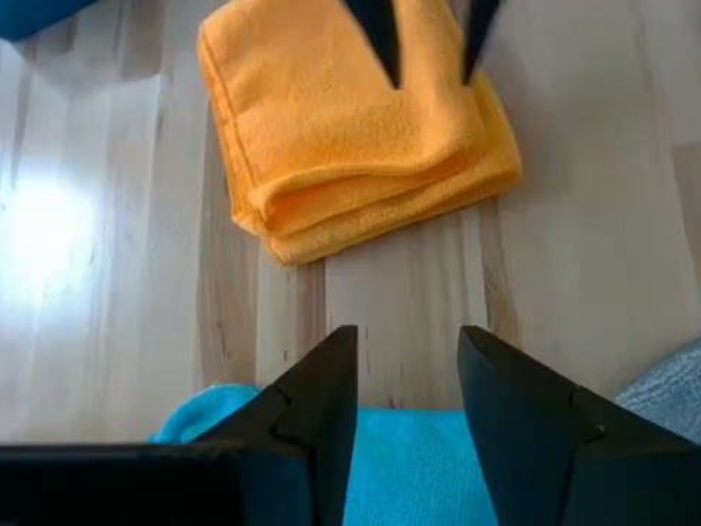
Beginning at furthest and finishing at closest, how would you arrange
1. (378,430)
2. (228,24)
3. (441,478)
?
(228,24) > (378,430) > (441,478)

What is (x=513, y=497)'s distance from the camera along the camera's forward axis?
76 millimetres

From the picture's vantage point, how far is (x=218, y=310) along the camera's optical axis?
0.290 meters

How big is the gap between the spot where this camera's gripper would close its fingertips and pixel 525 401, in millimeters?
40

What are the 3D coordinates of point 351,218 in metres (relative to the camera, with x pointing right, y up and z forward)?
(0.001, 0.023, 0.250)

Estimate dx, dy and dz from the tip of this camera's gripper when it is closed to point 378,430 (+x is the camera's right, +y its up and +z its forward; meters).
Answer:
(-0.003, -0.054, 0.099)

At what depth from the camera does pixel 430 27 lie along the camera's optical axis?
24.3 centimetres

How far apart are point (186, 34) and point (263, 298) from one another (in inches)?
8.34

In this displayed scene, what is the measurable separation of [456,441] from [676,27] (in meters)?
0.231

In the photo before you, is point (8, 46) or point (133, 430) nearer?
point (133, 430)

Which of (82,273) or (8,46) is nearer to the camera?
(82,273)

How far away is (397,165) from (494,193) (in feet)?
0.171

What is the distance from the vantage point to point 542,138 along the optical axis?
243 millimetres

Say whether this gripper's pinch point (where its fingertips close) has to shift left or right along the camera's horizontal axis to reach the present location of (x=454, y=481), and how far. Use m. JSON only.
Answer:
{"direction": "right", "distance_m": 0.025}

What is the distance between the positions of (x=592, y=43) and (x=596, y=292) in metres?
0.134

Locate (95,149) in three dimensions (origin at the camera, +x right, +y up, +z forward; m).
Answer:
(-0.188, 0.084, 0.357)

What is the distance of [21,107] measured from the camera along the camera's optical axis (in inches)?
15.68

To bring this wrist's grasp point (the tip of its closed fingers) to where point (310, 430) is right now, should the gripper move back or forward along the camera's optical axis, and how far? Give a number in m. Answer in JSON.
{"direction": "back", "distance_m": 0.048}

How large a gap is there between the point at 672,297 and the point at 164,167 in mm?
311

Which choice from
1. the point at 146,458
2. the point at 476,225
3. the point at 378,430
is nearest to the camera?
the point at 146,458

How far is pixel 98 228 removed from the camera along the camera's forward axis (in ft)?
1.112

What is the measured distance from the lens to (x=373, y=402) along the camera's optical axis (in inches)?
9.64

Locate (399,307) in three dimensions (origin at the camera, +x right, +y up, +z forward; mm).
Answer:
(26, -24, 251)

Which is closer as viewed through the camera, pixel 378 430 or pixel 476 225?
pixel 378 430

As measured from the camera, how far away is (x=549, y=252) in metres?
0.229

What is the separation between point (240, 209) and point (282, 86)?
0.075 metres

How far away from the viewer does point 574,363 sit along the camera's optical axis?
21.5 cm
